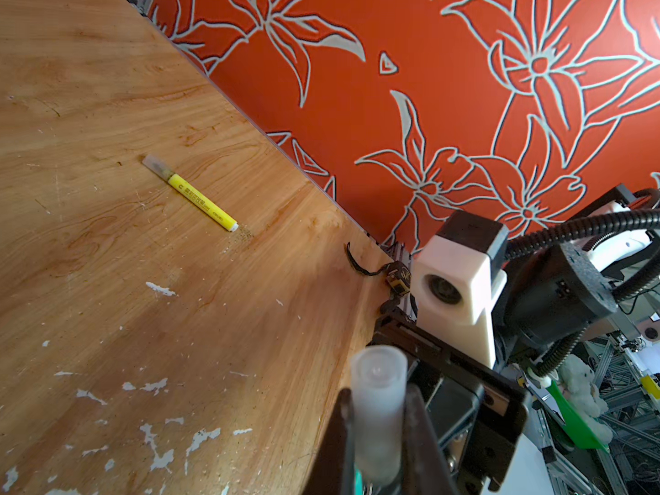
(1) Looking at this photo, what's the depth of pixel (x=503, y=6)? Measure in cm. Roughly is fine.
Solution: 48 cm
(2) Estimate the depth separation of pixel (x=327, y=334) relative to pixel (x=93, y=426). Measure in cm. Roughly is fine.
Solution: 19 cm
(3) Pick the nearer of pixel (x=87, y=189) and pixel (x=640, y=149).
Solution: Pixel (x=87, y=189)
